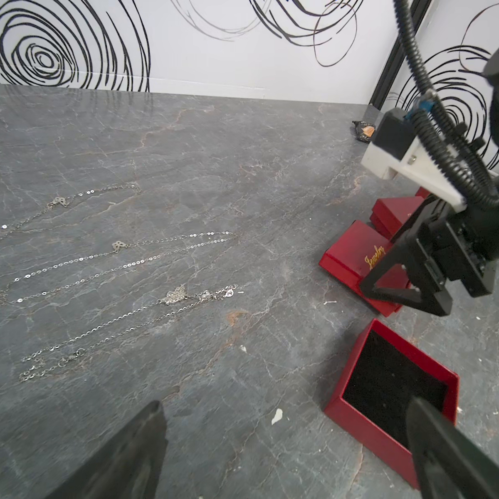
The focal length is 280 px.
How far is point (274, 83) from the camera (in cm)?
63.1
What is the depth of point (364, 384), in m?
0.21
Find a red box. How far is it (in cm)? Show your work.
Position in the image: (384, 354)
Endpoints: (365, 446), (427, 355)
Span in pixels = sqrt((427 - 365)^2 + (446 - 355)^2) = 110 px
Physical span ≈ 8.5 cm
Depth = focal length * physical span / span in pixels = 280 * 8.5 / 110 = 21.6 cm
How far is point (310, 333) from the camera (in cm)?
25.7
